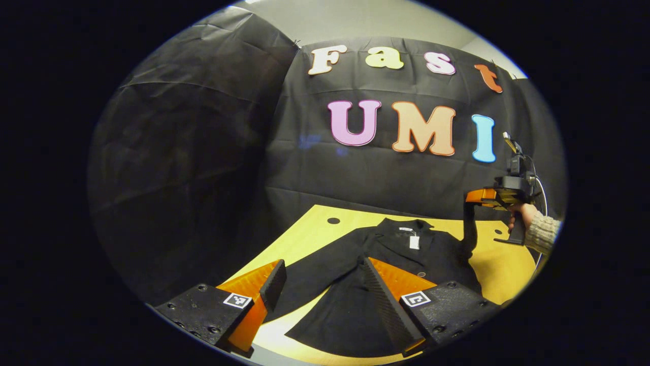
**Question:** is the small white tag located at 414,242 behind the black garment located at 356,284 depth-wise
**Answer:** Yes

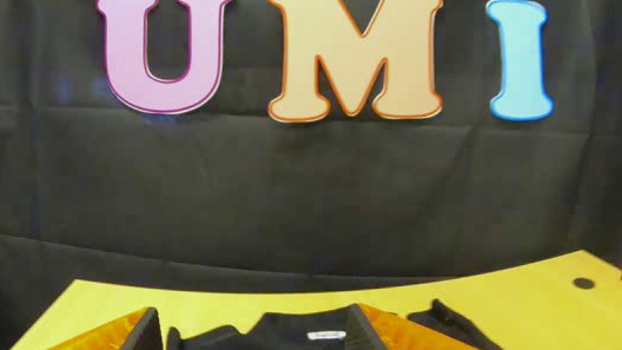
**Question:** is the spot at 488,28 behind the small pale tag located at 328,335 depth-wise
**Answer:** Yes

